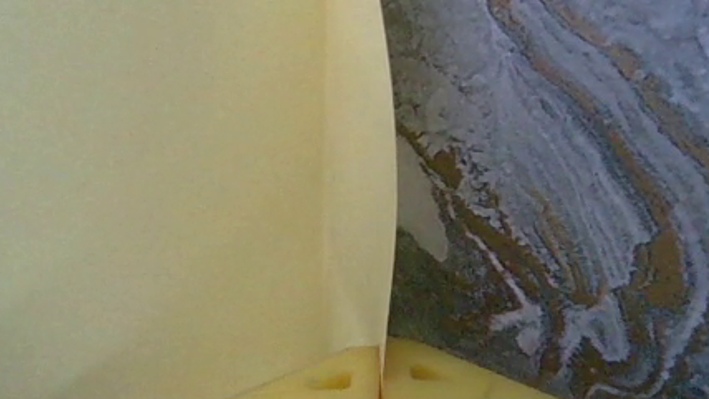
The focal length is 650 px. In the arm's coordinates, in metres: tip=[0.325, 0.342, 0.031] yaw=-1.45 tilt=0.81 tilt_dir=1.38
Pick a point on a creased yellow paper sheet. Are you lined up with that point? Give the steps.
Creased yellow paper sheet: pixel (120, 138)
Where the gripper would land if it went straight down: (437, 341)
Offset right in the picture ≈ -0.034 m
Offset up in the picture ≈ 0.033 m
Picture right, in the arm's axes = (cos(yaw), sin(yaw)) = (cos(-1.45), sin(-1.45)) = (0.121, -0.993)
Picture up, in the arm's axes = (-sin(yaw), cos(yaw)) = (0.993, 0.121)
Move = offset right · picture right + offset up · picture up = -0.034 · (0.121, -0.993) + 0.033 · (0.993, 0.121) = (0.029, 0.038) m
New position = tip + move = (0.325, 0.342) + (0.029, 0.038) = (0.354, 0.380) m
Length of the move = √(0.029² + 0.038²) = 0.048 m
Lined up (within 0.02 m)? 0.048 ≥ 0.02, so no
